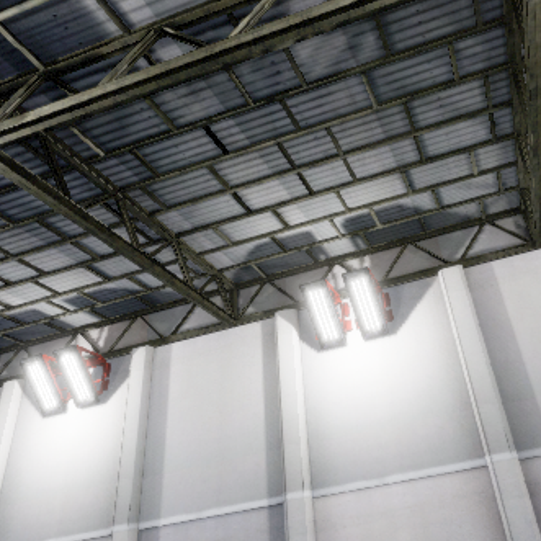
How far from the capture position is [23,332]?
16.1 metres

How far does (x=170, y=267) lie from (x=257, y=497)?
214 inches

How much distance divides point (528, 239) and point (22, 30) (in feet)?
34.0

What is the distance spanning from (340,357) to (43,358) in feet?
24.8

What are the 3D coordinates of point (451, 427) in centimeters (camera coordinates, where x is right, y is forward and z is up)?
(365, 1053, -304)

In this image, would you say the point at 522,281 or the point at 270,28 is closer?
the point at 270,28

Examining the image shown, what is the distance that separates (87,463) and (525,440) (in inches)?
393

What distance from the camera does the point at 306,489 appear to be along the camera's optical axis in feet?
36.7

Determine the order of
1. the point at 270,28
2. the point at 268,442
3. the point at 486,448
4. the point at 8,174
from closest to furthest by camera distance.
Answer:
1. the point at 270,28
2. the point at 8,174
3. the point at 486,448
4. the point at 268,442

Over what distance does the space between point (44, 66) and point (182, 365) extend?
26.9 feet

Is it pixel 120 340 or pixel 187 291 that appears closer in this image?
pixel 187 291

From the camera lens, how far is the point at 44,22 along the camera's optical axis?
23.3ft

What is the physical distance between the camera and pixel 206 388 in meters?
13.3

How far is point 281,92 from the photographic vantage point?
8273mm

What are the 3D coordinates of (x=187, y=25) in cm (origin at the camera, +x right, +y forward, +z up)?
(-112, 696, 338)

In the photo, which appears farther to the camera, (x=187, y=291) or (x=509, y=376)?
(x=187, y=291)

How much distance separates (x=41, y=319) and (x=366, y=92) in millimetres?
11133

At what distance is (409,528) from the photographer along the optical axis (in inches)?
403

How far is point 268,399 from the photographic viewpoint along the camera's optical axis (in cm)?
1252

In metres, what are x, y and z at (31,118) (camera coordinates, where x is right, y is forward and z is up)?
(-3.12, 7.23, 2.08)

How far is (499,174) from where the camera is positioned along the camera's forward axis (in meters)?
10.3

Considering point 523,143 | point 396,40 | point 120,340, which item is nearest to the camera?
point 396,40

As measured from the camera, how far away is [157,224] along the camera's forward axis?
11.4 m
